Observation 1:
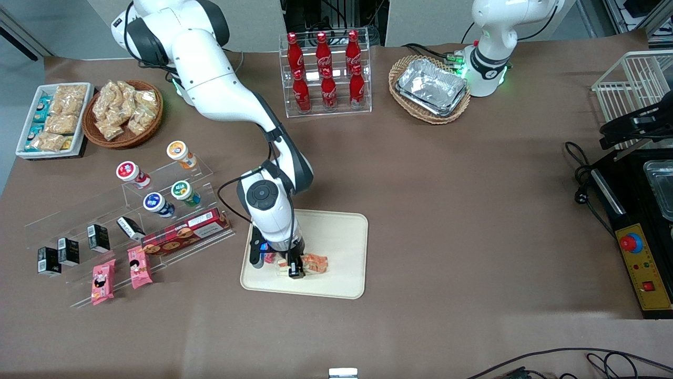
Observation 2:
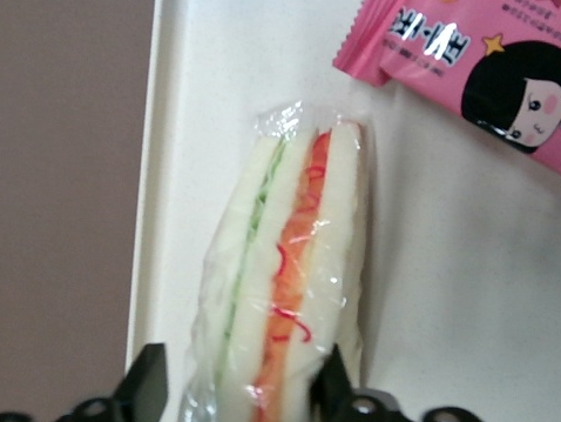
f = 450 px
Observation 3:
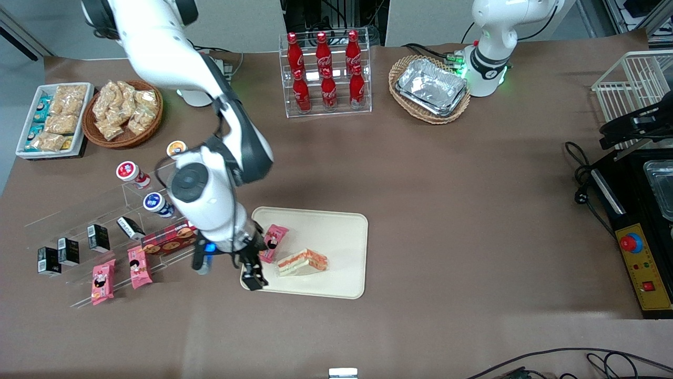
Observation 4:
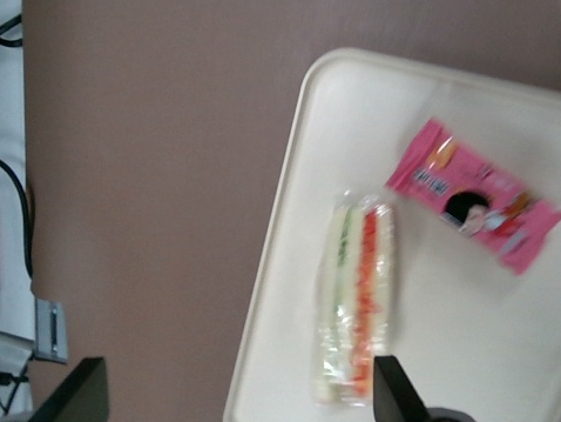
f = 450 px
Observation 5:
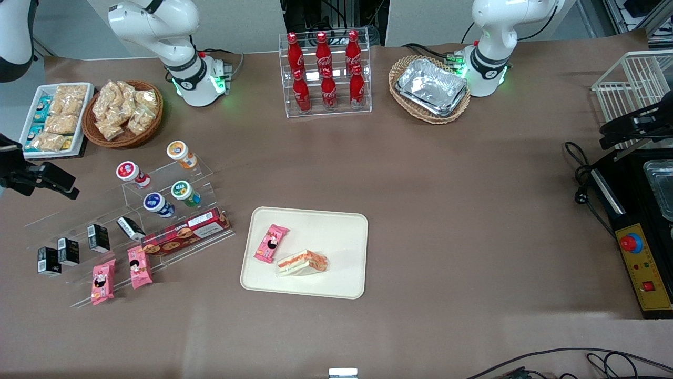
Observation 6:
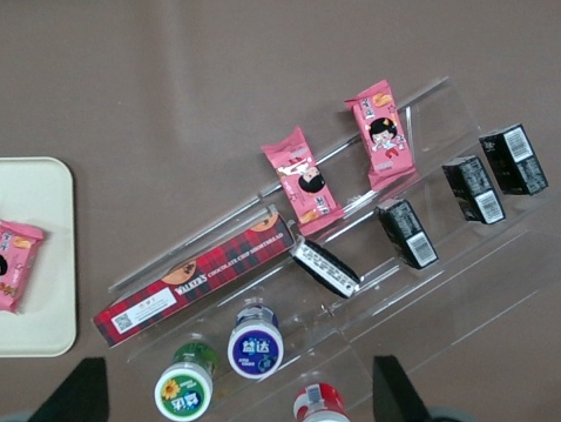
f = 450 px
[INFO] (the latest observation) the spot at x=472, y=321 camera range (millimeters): 625
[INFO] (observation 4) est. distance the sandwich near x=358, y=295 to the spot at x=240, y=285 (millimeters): 126
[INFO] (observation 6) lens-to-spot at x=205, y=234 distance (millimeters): 605
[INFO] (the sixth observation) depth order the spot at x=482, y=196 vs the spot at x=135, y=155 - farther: spot at x=135, y=155
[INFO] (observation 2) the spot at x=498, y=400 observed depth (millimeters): 195
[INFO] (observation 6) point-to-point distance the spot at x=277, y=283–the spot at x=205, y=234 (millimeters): 116
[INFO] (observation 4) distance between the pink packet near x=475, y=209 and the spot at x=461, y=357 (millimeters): 140
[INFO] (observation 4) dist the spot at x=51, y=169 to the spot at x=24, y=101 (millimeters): 67
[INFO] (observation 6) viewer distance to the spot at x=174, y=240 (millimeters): 608
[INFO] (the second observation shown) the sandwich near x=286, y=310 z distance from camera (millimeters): 136
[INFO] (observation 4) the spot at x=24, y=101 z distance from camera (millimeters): 416
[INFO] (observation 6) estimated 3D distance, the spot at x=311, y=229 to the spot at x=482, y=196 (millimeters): 195
